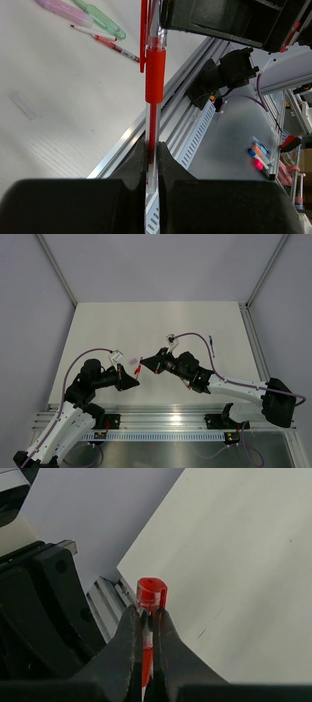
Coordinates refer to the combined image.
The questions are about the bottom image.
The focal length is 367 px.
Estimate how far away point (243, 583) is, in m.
0.45
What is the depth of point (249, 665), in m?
0.40
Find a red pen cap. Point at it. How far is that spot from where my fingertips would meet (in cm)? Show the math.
Where the fingertips would meet: pixel (148, 619), depth ≈ 14.9 cm
Red pen cap: pixel (151, 593), depth ≈ 13.9 cm
Ahead = object depth - fingertip depth = 13.9 - 14.9 = -1.0 cm
Right of the fingertips ≈ 0.1 cm
Down from the fingertips ≈ -1.1 cm
Straight-line distance = sqrt(ahead^2 + right^2 + down^2) = sqrt((-1.0)^2 + 0.1^2 + (-1.1)^2) = 1.5 cm
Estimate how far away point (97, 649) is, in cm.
21.6
